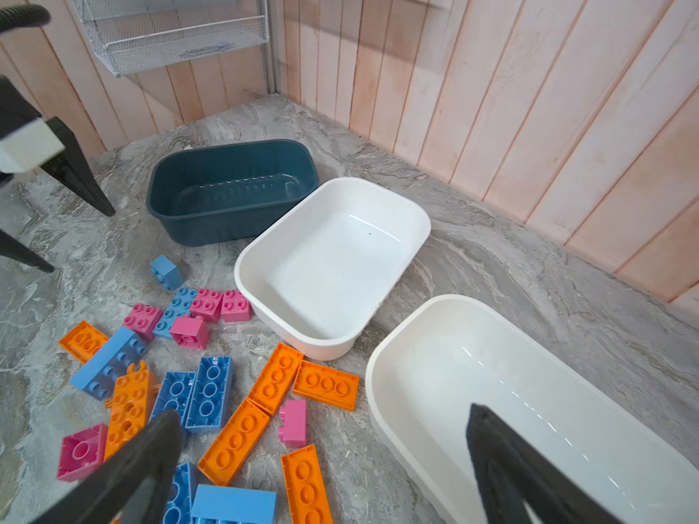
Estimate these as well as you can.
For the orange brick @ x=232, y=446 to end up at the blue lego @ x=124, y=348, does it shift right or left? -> Left.
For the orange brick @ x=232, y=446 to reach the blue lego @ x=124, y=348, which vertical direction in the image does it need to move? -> Up.
